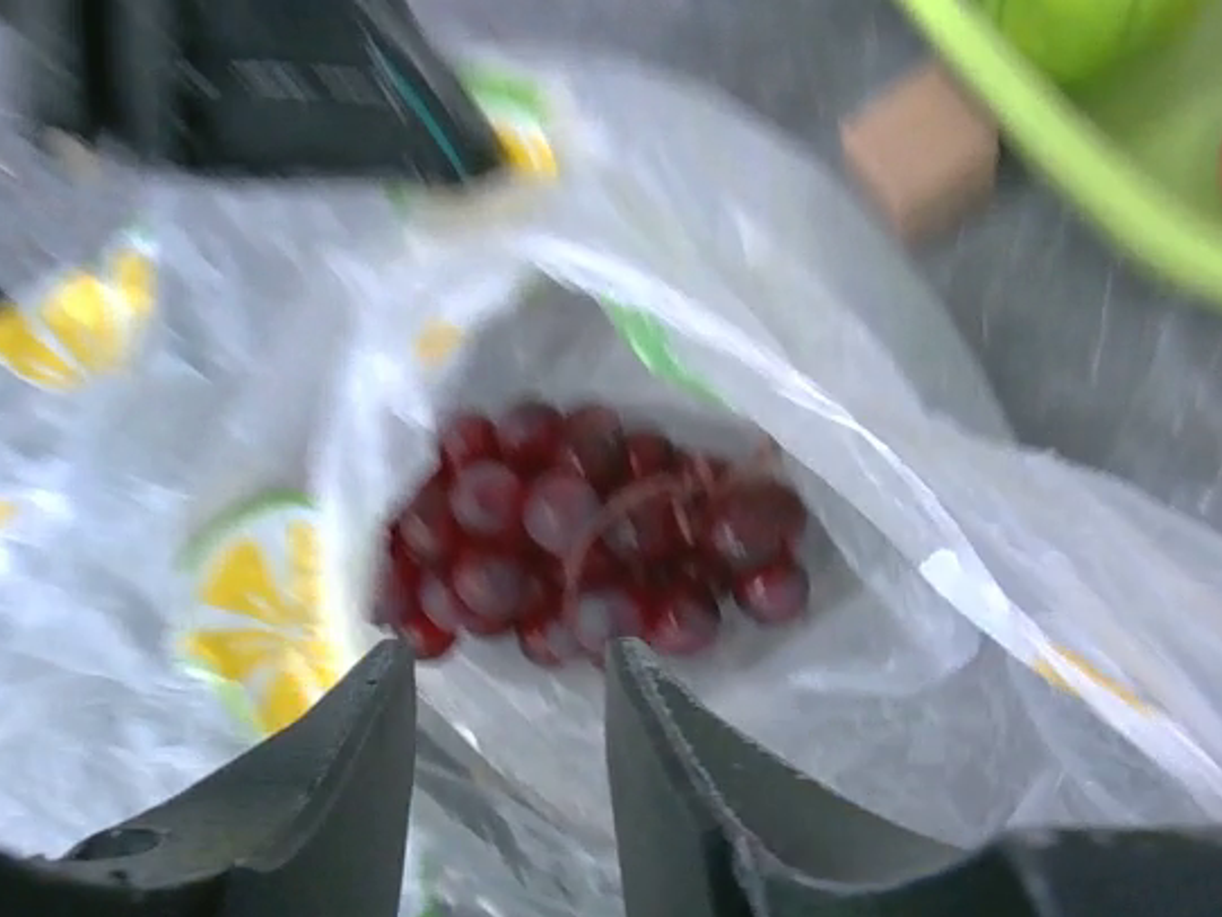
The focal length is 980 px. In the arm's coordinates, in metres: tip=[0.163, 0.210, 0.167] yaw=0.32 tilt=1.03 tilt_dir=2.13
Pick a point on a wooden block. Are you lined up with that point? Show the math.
Wooden block: pixel (920, 136)
Where the gripper would land if it went straight down: (717, 651)
Offset right in the image ≈ 0.064 m
Offset up in the image ≈ 0.138 m
Image right, in the arm's axes = (cos(yaw), sin(yaw)) = (cos(0.32), sin(0.32)) = (0.949, 0.315)
Image up, in the arm's axes = (-sin(yaw), cos(yaw)) = (-0.315, 0.949)
Move = offset right · image right + offset up · image up = 0.064 · (0.949, 0.315) + 0.138 · (-0.315, 0.949) = (0.017, 0.151) m
Goal = tip + move = (0.163, 0.210) + (0.017, 0.151) = (0.180, 0.361) m
Distance to move = √(0.017² + 0.151²) = 0.152 m
Lined up (within 0.02 m)? 0.152 ≥ 0.02, so no
